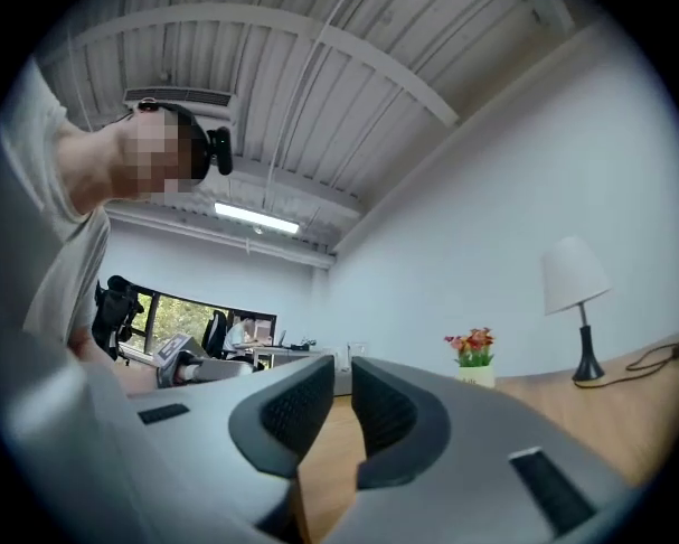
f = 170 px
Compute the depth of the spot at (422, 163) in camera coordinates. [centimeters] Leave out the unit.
152.4
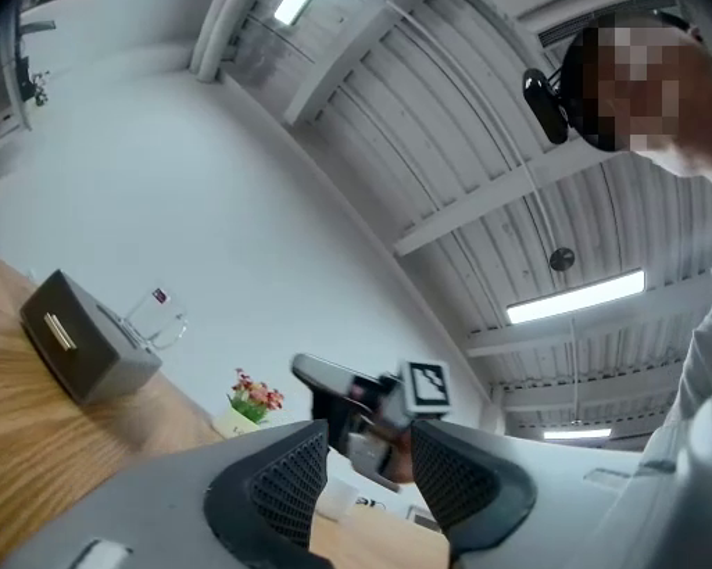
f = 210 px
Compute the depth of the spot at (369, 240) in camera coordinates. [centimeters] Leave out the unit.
211.9
